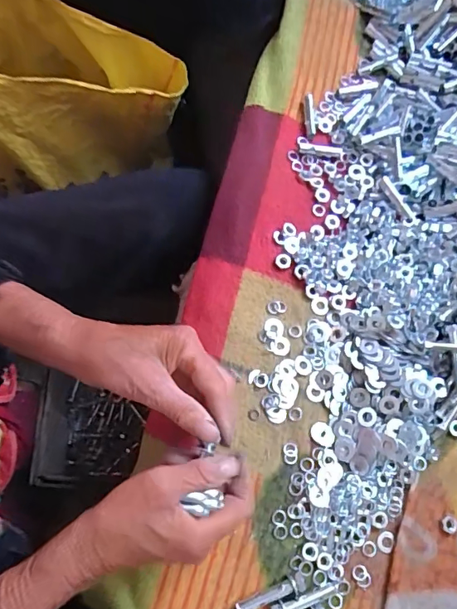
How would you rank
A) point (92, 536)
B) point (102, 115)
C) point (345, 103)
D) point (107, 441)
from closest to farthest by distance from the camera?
point (92, 536), point (345, 103), point (102, 115), point (107, 441)

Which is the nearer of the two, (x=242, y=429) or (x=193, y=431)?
(x=193, y=431)

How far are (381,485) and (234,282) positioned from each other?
21.9cm

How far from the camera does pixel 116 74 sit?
581 mm

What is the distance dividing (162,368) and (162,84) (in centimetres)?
39.3

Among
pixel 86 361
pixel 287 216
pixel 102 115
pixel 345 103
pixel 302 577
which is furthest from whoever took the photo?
pixel 102 115

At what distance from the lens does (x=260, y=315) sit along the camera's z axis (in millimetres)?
434

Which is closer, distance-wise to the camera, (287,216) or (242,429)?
(242,429)

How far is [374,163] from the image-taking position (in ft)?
1.620

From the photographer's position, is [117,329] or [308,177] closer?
[117,329]

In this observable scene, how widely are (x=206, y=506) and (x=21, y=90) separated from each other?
472 millimetres

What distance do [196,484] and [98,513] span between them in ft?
0.211

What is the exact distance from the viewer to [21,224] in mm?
486

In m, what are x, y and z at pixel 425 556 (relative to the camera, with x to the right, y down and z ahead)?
(0.165, 0.211, 0.378)

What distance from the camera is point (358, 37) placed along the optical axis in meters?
0.566

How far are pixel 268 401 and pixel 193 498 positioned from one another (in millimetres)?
132

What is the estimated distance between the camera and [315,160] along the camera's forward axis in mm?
492

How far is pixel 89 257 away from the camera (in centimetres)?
48.6

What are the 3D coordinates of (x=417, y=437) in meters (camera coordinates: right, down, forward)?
(0.161, 0.114, 0.397)

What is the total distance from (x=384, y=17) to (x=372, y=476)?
0.494 metres

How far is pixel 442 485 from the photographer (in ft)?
1.304

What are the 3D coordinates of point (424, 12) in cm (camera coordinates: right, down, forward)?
(21.3, -31.5, 55.4)

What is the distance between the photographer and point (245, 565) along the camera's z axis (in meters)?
0.361
